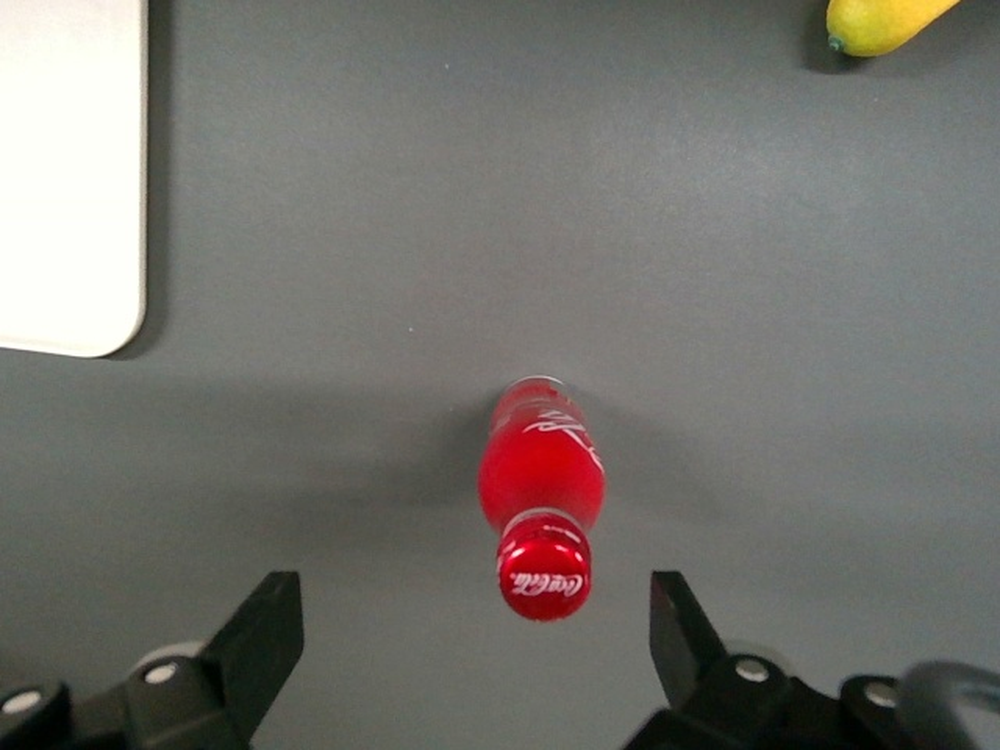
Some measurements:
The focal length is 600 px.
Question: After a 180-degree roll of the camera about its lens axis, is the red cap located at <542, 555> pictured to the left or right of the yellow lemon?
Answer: Right

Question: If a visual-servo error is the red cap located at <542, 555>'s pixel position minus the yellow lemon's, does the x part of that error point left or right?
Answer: Left

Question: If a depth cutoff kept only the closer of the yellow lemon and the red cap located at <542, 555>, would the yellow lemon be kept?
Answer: No

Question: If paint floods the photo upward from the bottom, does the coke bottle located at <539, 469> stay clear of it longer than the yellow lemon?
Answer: No

